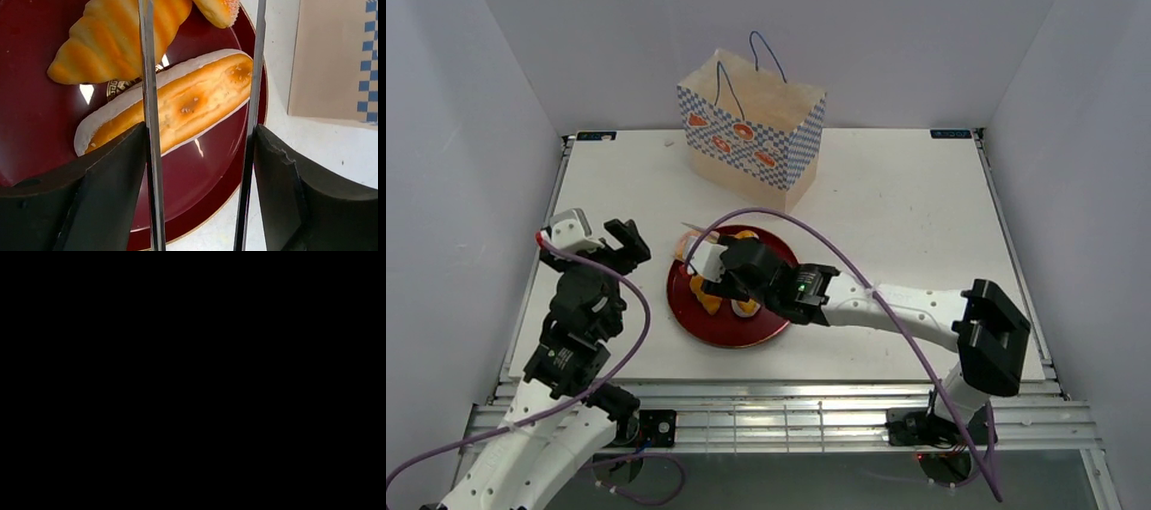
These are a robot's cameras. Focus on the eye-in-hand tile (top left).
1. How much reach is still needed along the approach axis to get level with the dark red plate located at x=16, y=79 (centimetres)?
8.1 centimetres.
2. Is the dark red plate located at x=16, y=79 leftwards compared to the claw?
Yep.
